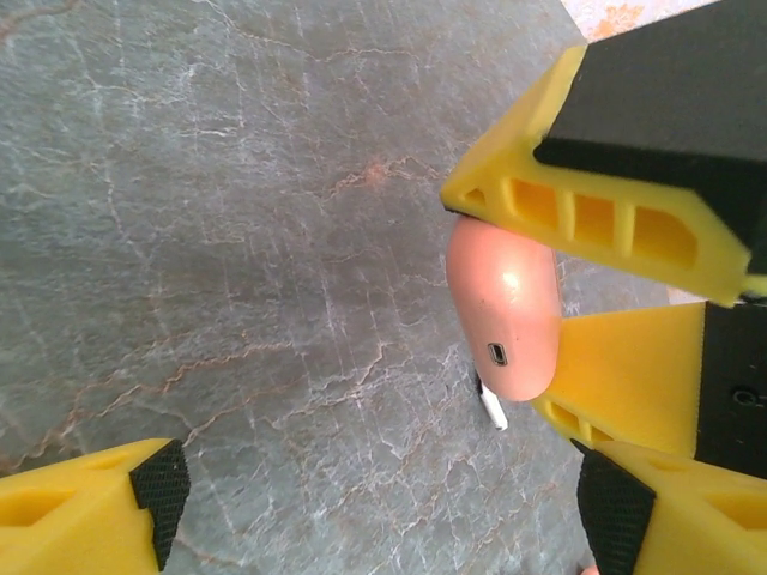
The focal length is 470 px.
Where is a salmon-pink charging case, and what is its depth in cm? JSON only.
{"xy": [501, 272], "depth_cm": 9.9}
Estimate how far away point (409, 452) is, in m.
0.176
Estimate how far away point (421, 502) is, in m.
0.175
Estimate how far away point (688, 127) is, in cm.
6.5
